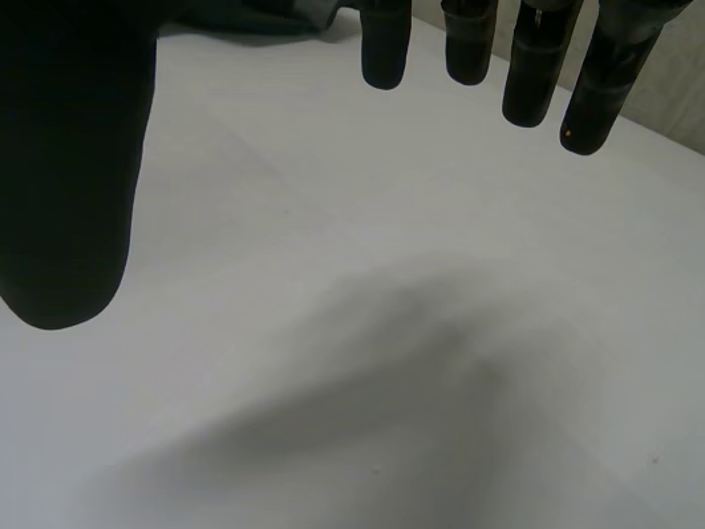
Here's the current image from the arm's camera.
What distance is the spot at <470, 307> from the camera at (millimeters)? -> I'd estimate 253 mm.
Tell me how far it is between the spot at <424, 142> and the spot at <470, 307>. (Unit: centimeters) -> Somewhere around 19.4 cm.
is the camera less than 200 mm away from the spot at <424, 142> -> No
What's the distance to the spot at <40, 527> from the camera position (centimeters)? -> 14.1 cm from the camera.
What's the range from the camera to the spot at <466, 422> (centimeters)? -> Roughly 19.5 cm.
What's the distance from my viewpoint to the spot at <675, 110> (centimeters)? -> It's 62.4 cm away.
